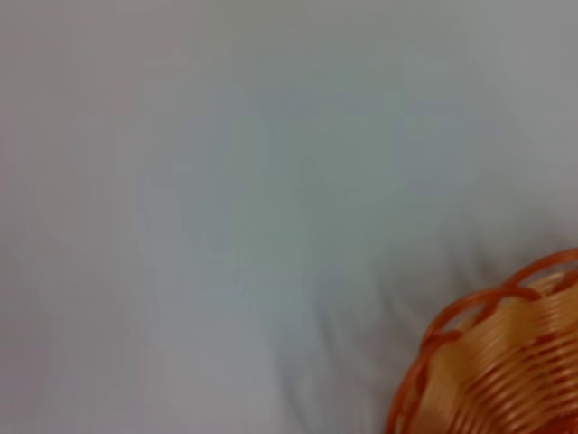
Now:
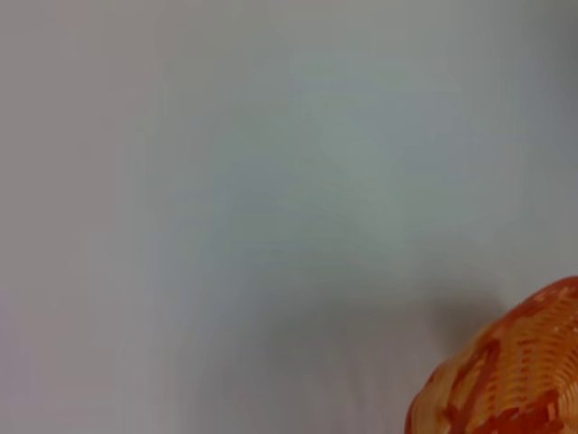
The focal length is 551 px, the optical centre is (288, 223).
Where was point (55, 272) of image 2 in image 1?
[144, 201]
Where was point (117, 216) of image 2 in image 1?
[219, 132]
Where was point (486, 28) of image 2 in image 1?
out of view
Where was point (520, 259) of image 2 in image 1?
out of view
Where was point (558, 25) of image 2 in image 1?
out of view
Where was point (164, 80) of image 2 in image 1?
out of view
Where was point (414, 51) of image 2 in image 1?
out of view
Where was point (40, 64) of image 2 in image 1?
out of view
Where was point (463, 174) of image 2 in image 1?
out of view
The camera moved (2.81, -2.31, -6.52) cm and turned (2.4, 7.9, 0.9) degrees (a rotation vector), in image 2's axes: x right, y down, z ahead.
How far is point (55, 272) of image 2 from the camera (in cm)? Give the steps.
In image 1: (144, 201)
Lens distortion: small
Without the rotation = (144, 201) rotated by (-2.4, -7.9, -0.9) degrees = (59, 227)
Shift in y = 227 - 272 = -45 px
Pixels from centre = 227 - 223 = 4 px
Depth = (focal length * move down - pixels from centre * move ahead) / shift = (551 * (-2.31) - 4 * (-6.52)) / (-45) = (-1272.81 - (-26.08)) / (-45) = -1246.73 / (-45) = 27.7 cm
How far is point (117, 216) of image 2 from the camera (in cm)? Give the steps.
In image 1: (219, 132)
Lens distortion: small
Without the rotation = (219, 132) rotated by (-2.4, -7.9, -0.9) degrees = (139, 155)
Shift in y = 155 - 216 = -61 px
Pixels from centre = 155 - 223 = -68 px
Depth = (focal length * move down - pixels from centre * move ahead) / shift = (551 * (-2.31) - (-68) * (-6.52)) / (-61) = (-1272.81 - 443.36) / (-61) = -1716.17 / (-61) = 28.1 cm
